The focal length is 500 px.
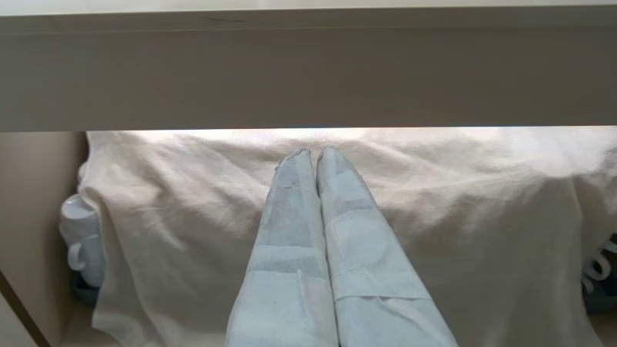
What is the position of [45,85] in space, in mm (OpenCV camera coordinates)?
(-209, -70, 388)

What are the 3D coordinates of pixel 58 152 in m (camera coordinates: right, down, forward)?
(-0.350, -0.029, 0.681)

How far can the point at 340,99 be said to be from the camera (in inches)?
15.87

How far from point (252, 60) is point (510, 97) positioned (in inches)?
7.99

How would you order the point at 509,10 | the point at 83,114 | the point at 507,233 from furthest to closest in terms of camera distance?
the point at 507,233 → the point at 83,114 → the point at 509,10

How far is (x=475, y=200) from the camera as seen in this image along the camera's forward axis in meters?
0.658

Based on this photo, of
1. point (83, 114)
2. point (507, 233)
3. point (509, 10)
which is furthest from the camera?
point (507, 233)

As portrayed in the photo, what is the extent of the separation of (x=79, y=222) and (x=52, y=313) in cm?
14.2

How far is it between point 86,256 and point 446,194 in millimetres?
489

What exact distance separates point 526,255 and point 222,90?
18.66 inches

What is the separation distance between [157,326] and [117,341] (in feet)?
0.223

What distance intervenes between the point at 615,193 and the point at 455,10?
45.2 centimetres

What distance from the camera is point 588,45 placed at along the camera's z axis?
1.239 ft

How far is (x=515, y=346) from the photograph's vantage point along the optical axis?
690 mm

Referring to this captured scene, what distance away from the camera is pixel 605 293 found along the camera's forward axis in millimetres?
732

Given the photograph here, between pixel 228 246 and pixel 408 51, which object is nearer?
pixel 408 51

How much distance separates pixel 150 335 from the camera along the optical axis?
69.7 cm

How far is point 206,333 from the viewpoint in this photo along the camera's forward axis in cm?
70.5

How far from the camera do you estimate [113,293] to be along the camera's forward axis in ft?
2.272

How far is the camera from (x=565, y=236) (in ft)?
2.152

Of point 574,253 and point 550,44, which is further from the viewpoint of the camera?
point 574,253

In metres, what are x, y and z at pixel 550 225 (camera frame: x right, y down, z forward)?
(0.304, 0.066, 0.653)

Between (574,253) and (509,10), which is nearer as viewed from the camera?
(509,10)
